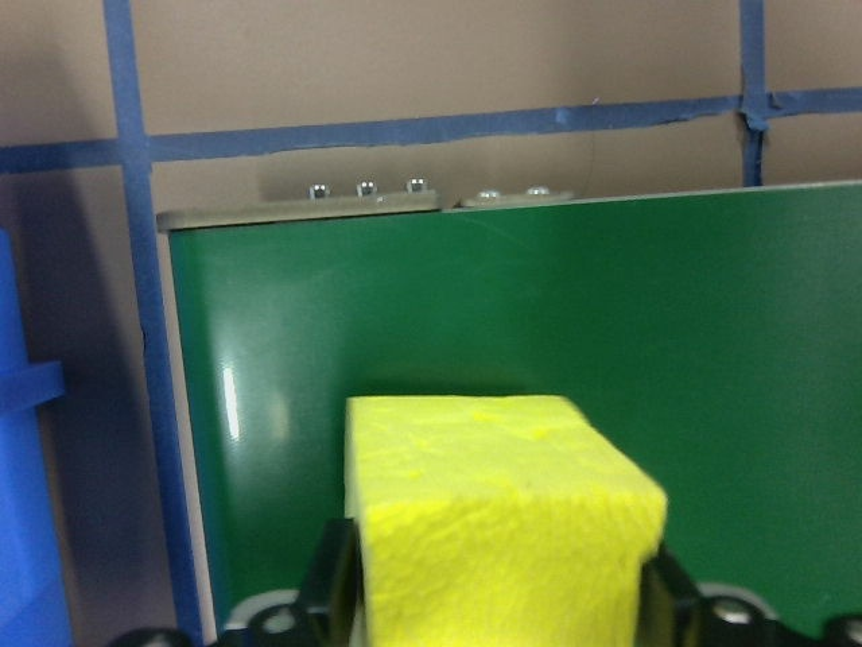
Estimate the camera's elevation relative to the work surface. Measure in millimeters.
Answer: 247 mm.
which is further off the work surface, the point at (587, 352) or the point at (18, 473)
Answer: The point at (587, 352).
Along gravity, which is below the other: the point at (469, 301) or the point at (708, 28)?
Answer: The point at (708, 28).
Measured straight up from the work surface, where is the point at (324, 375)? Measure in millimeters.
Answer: 69 mm.
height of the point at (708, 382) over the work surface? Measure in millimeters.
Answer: 69 mm.
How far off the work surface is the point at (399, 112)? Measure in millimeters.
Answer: 0 mm.
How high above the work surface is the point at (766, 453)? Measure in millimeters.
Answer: 69 mm.
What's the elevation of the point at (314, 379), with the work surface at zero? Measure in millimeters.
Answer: 69 mm.
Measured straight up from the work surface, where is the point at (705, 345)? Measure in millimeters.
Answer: 69 mm.
